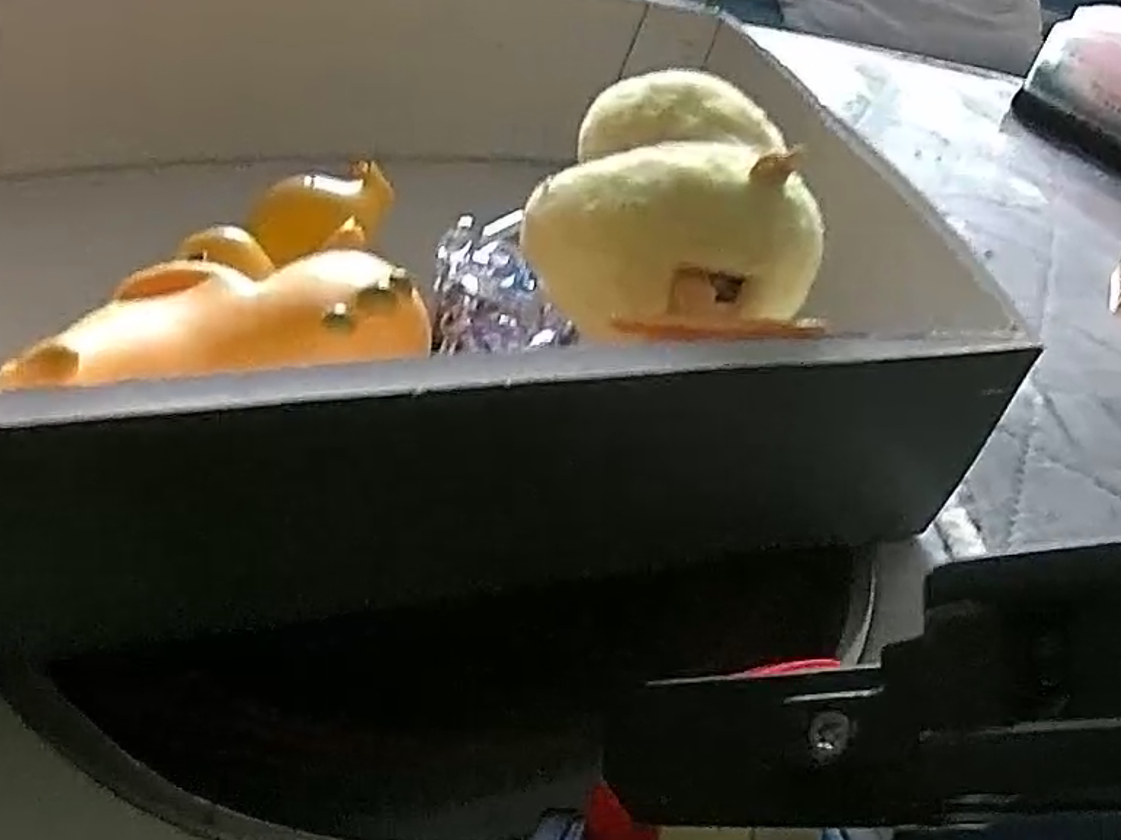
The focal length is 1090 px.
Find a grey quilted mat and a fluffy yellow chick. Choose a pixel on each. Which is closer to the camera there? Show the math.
Grey quilted mat: pixel (1110, 364), depth ≈ 40.2 cm
Fluffy yellow chick: pixel (680, 214), depth ≈ 21.2 cm
Comparison: 21.2 < 40.2
Answer: fluffy yellow chick
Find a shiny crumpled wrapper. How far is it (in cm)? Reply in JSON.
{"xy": [491, 300], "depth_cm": 23.9}
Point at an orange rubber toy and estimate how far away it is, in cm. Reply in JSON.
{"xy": [235, 321], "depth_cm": 18.3}
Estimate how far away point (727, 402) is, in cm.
20.4
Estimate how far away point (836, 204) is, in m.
0.30
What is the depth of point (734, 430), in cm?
21.4
